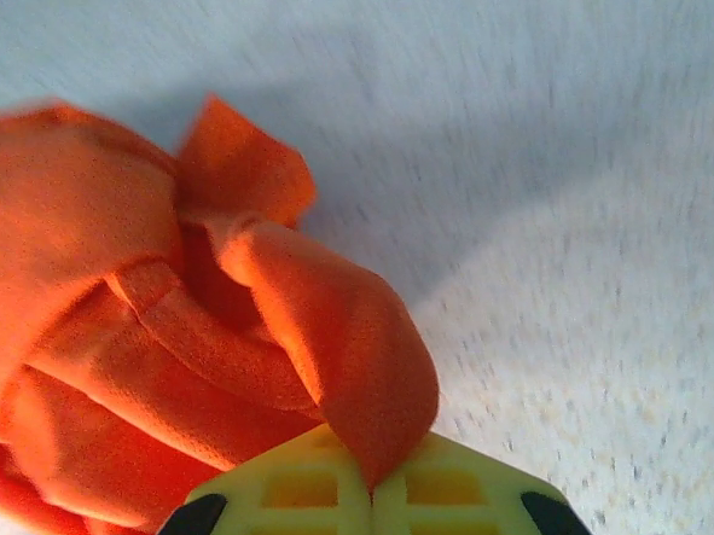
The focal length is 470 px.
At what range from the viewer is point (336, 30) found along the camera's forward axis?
0.270 metres

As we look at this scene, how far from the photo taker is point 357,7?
0.884 ft

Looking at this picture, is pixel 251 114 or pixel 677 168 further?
pixel 251 114

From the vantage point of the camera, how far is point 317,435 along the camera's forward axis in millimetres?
82

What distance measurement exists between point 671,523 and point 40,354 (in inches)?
9.00

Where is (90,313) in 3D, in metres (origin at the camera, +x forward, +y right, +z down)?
(0.134, -0.075, 0.013)

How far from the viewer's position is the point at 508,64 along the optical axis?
9.36 inches

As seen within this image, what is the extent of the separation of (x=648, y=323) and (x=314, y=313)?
172mm

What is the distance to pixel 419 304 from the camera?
0.736 feet

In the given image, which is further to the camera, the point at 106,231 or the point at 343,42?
the point at 343,42

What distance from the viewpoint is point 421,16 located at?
257 millimetres

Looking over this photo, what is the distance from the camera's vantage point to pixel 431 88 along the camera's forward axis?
246mm

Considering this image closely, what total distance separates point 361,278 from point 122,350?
7.6 centimetres

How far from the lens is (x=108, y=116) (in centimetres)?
30.4

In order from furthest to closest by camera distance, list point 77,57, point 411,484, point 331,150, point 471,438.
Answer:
1. point 77,57
2. point 331,150
3. point 471,438
4. point 411,484

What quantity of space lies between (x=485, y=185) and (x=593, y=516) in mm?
150

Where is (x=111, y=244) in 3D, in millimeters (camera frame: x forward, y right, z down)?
(135, -70, -7)

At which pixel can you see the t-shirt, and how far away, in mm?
(338,337), 83 mm
